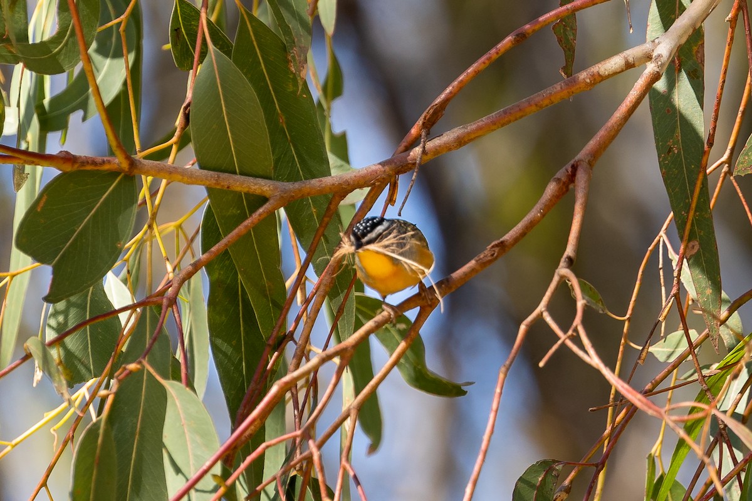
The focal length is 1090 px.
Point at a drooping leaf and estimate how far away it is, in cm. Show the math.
Location: (293, 148)
Edge pixels: (245, 10), (347, 335)
Span in pixels = sqrt((347 - 245)^2 + (335 - 10)^2) = 341 px
Real span ≈ 19.2 cm
Distance from the camera = focal length * real span / span in pixels = 1090 * 19.2 / 341 = 61.4 cm
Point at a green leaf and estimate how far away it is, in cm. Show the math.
Location: (242, 156)
Edge pixels: (210, 46), (271, 327)
Span in pixels = sqrt((271 - 210)^2 + (327 - 46)^2) = 288 px
Real span ≈ 14.9 cm
Distance from the camera = focal length * real span / span in pixels = 1090 * 14.9 / 288 = 56.4 cm
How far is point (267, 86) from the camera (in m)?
0.627
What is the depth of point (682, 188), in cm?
58.6
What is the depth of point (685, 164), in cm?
59.4
